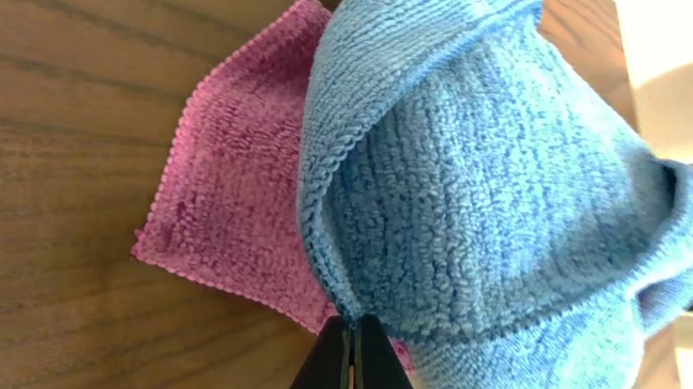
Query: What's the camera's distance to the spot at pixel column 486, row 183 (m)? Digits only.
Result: 0.108
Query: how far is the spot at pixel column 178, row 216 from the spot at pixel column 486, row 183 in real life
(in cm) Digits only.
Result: 8.4
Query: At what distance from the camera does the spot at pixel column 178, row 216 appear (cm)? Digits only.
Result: 10.9
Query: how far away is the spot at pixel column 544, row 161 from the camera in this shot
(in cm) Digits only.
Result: 11.6
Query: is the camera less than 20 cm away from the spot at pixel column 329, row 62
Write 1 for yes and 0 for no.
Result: 1
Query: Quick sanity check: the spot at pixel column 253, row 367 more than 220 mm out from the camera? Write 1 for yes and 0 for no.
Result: 0
